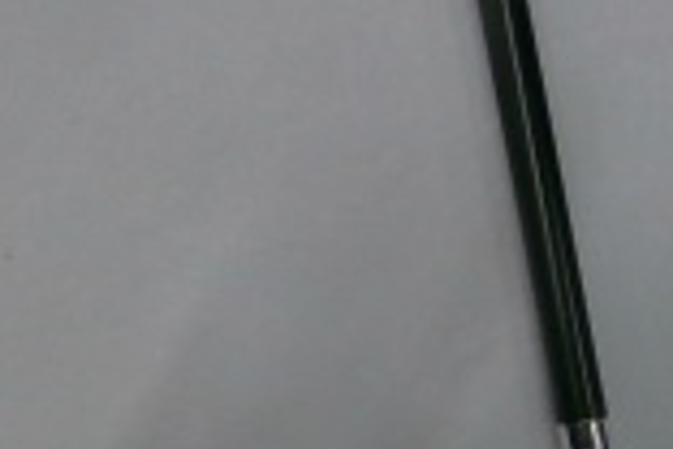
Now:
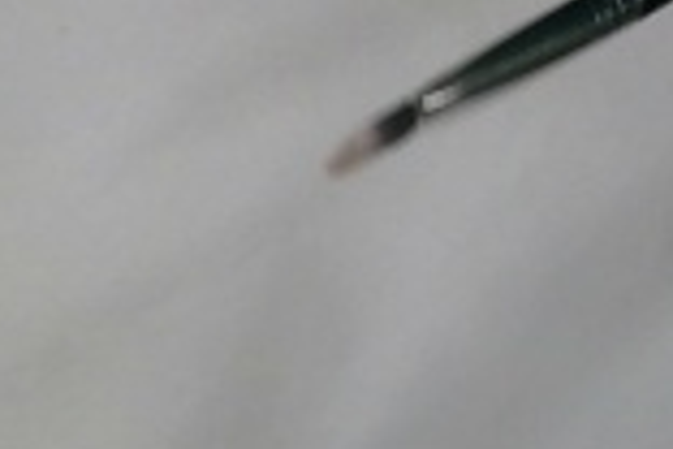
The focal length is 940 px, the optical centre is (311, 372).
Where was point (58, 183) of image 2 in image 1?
[350, 169]
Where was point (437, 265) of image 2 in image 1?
out of view
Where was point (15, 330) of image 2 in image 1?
[303, 358]
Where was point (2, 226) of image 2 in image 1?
[284, 226]
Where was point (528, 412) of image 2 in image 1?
out of view
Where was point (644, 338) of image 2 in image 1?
out of view
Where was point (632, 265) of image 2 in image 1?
out of view
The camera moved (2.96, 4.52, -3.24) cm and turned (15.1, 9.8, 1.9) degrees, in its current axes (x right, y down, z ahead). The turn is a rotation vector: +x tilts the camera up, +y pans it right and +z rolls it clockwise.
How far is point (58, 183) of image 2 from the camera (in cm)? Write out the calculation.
In image 1: (350, 169)
Lens distortion: small
With the camera's turn undone = (350, 169) rotated by (-15.1, -9.8, -1.9) degrees = (186, 421)
Disparity in y = 421 - 183 = 238 px
Pixels from centre = 421 - 372 = 49 px
Depth = (focal length · move down - pixels from centre · move ahead) / disparity = (940 · 4.52 - 49 · (-3.24)) / 238 = (4248.8 - (-158.76)) / 238 = 4407.56 / 238 = 18.5 cm
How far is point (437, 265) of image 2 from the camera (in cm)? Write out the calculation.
In image 1: out of view, so can't triangulate
Estimated depth ≈ 19.0 cm
